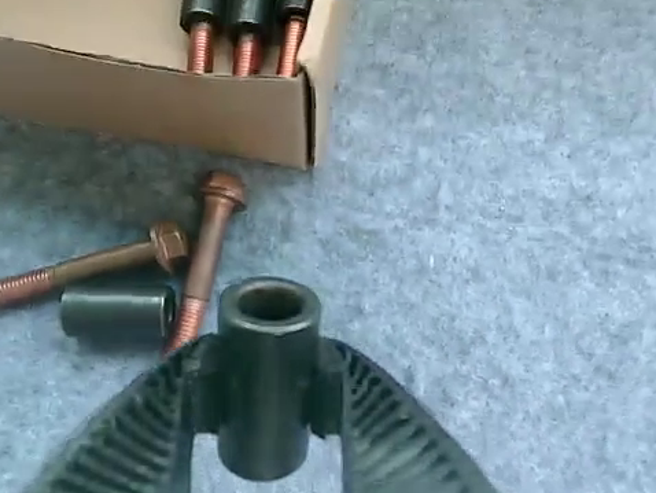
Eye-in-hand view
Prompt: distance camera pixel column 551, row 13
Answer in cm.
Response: 25.1 cm or so.

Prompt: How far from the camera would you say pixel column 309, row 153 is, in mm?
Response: That's 223 mm.

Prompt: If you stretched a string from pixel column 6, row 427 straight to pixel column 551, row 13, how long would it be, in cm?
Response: The distance is about 25.8 cm.

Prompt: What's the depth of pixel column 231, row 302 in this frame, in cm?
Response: Looks like 11.2 cm.

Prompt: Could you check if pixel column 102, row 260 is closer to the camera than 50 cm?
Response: Yes.

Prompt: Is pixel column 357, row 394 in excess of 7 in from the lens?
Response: No.

